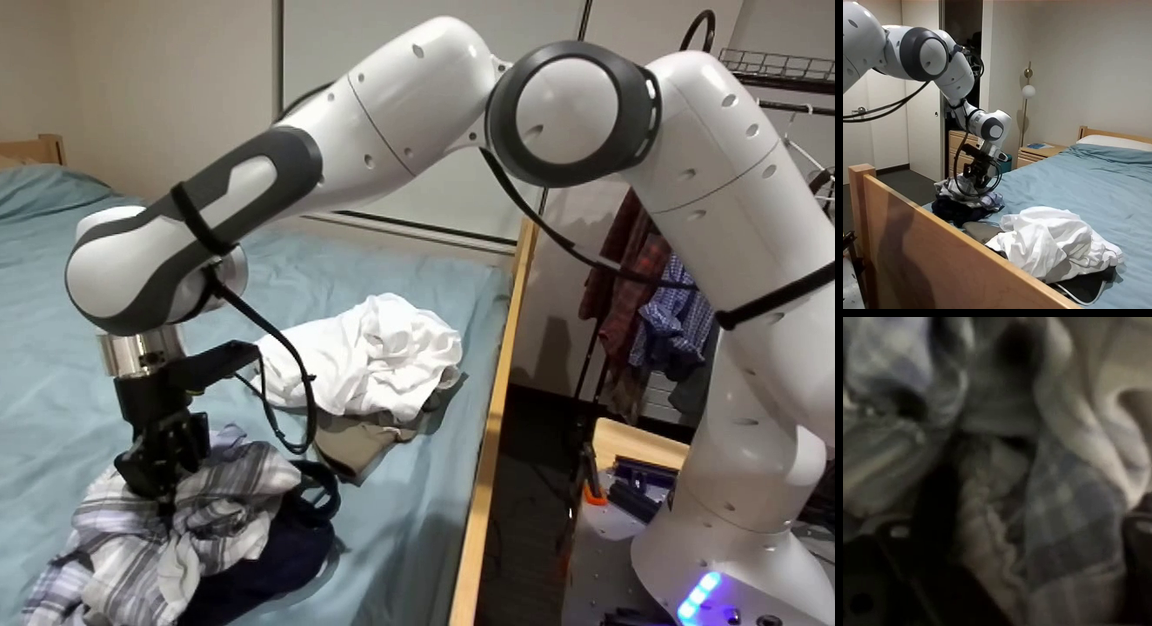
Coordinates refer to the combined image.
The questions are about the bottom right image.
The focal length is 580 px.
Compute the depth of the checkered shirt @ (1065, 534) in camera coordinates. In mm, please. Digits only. 125
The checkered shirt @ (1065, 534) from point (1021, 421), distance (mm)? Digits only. 28
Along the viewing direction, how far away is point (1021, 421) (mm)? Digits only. 136
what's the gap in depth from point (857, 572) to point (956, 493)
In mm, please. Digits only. 23
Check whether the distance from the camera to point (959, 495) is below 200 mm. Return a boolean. true
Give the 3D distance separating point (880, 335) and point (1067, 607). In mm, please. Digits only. 69
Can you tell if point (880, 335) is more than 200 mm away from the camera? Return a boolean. false
